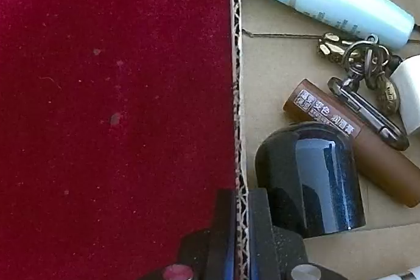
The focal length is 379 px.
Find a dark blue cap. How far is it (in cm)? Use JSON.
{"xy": [312, 183], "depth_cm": 12.8}
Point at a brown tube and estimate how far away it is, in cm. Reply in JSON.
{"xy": [366, 152], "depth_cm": 15.1}
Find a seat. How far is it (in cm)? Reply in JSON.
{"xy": [31, 49], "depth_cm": 18.3}
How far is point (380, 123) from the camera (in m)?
0.160
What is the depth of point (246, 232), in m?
0.094
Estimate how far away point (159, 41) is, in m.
0.185
